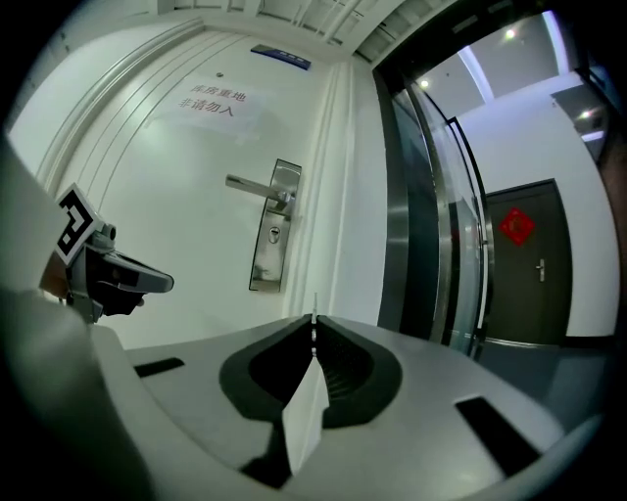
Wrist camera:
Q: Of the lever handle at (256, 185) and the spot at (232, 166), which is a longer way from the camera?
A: The spot at (232, 166).
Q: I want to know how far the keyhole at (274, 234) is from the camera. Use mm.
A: Approx. 333 millimeters.
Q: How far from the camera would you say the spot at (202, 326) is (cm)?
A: Approx. 25.6 centimeters.
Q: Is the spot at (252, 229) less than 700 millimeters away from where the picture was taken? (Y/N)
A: Y.
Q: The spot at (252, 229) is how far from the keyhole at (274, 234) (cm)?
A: Approx. 5.3 centimeters.
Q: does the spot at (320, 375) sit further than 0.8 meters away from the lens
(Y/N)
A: N.
